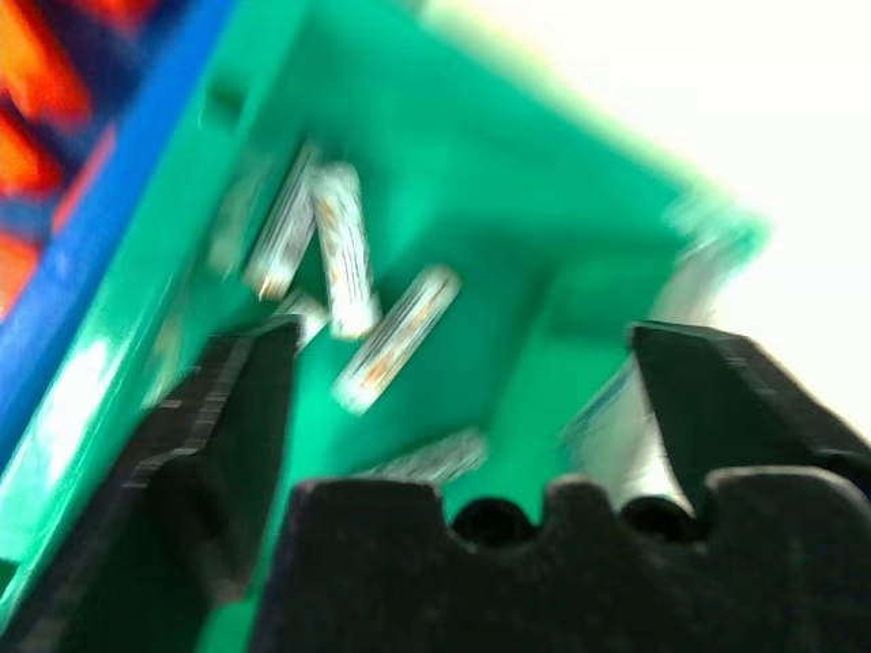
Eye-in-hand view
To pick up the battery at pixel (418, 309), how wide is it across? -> around 0.017 m
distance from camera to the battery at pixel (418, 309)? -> around 0.204 m
